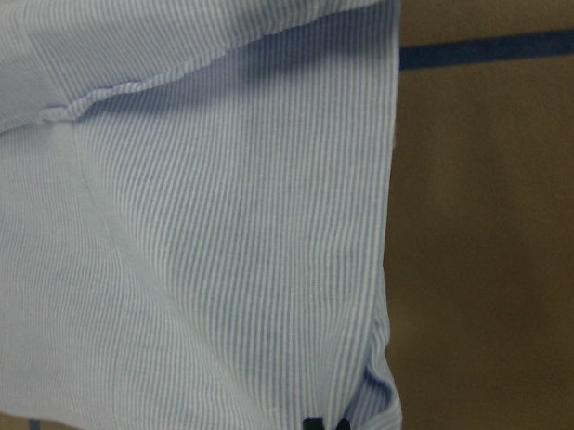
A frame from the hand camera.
distance from the surface at [427, 139] to the surface at [192, 230]? Tell me briefly. Answer: approx 106 mm
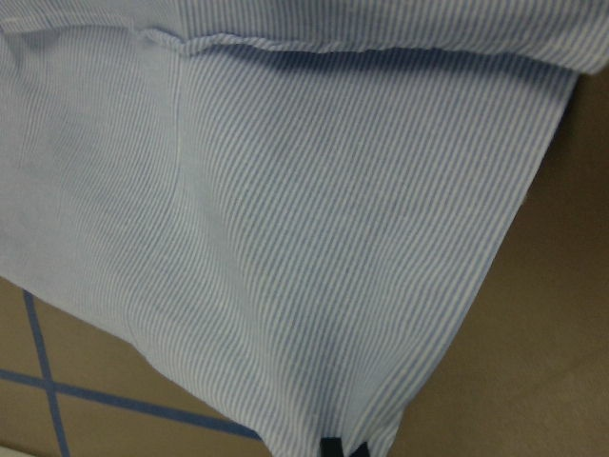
distance from the surface at [116, 388] to the surface at [567, 228]? Tell me briefly. Answer: approx 296 mm
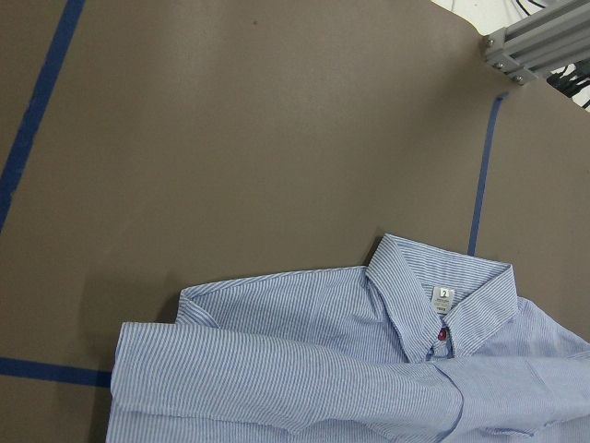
distance from the surface at [5, 304] to the surface at [335, 258]? Tell me briefly. Answer: approx 236 mm
